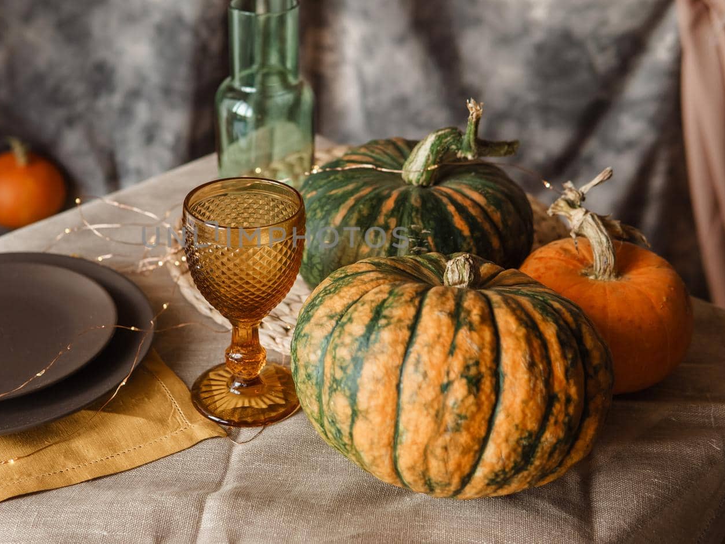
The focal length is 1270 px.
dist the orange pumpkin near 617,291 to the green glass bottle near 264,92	0.478 m
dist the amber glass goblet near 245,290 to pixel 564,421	0.244 m
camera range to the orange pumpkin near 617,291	0.963 m
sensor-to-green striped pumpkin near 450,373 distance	0.813 m
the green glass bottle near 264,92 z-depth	1.308 m
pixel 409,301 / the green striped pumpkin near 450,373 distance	0.056 m
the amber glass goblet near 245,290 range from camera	0.917 m
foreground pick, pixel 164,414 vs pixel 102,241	Pixel 164,414
